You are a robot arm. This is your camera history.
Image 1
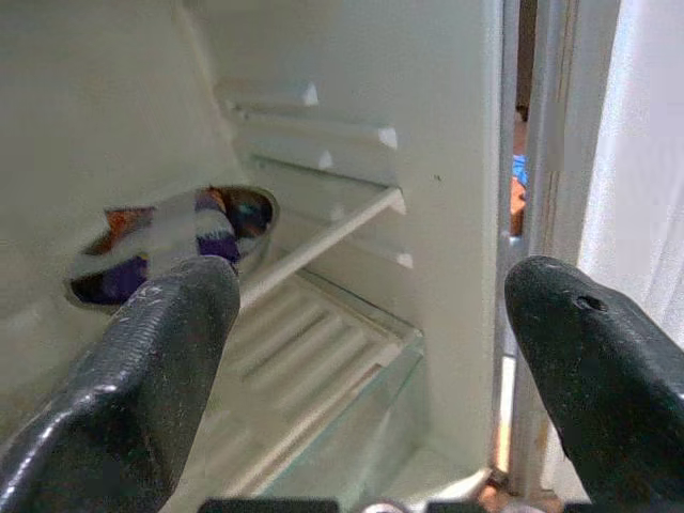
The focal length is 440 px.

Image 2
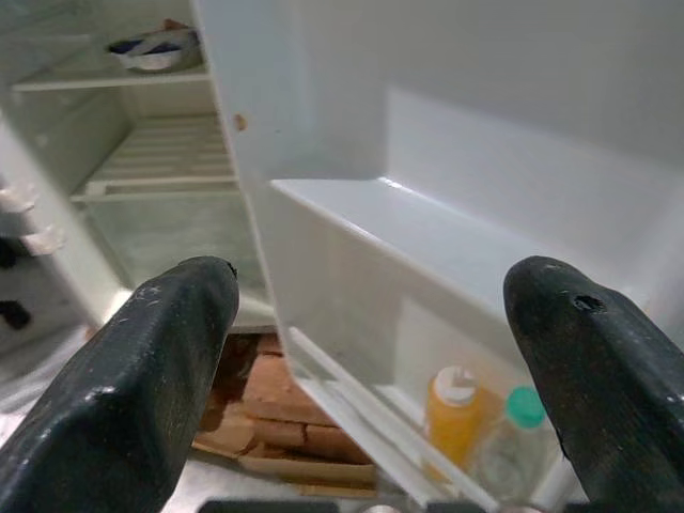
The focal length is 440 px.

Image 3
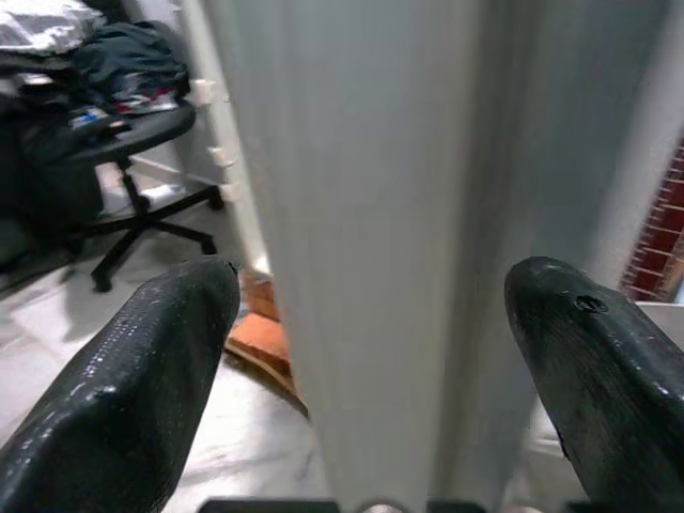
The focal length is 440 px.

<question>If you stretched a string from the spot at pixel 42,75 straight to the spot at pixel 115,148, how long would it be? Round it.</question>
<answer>It's about 0.22 meters.</answer>
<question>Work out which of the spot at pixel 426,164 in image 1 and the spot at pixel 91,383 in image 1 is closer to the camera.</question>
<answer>The spot at pixel 91,383 in image 1 is closer to the camera.</answer>
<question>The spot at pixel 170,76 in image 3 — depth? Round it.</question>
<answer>I'd say 1.15 meters.</answer>
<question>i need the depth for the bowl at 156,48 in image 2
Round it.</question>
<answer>Roughly 0.57 meters from the viewpoint.</answer>
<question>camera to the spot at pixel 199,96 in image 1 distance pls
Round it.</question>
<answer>0.48 meters or so.</answer>
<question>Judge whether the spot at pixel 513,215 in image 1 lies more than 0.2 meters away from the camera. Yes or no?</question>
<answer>Yes</answer>
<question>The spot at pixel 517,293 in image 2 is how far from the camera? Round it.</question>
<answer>It's 0.10 meters away.</answer>
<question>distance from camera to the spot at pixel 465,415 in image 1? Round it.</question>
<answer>Approximately 0.52 meters.</answer>
